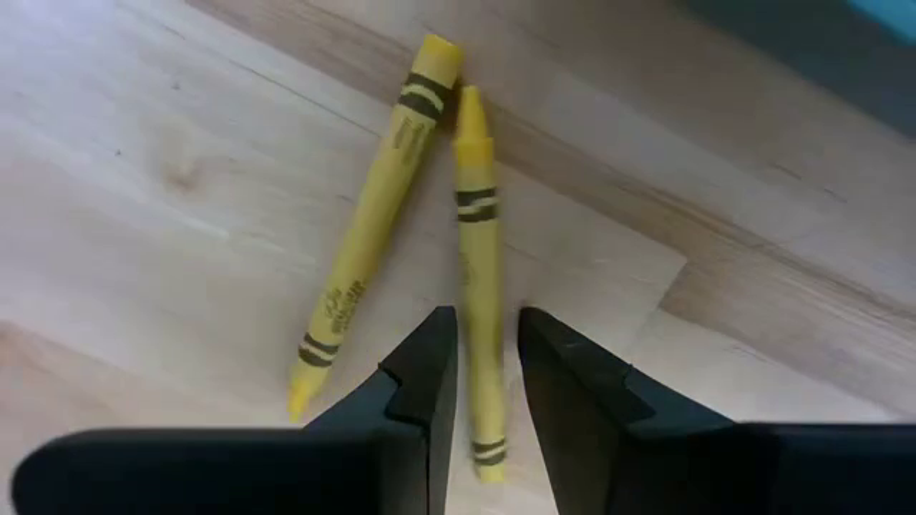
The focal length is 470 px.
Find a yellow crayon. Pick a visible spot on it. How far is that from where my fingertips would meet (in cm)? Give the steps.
Where the fingertips would meet: at (499, 334), depth ≈ 10.9 cm
Yellow crayon: at (437, 63), depth ≈ 9.1 cm
Ahead = object depth − fingertip depth = 9.1 − 10.9 = -1.8 cm
Right of the fingertips ≈ -1.4 cm
Down from the fingertips ≈ -5.6 cm
Straight-line distance = √(ahead² + right² + down²) = √((-1.8)² + (-1.4)² + (-5.6)²) = 6.0 cm
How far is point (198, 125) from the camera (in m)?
0.100
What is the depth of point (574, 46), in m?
0.093
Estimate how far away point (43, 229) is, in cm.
10.8
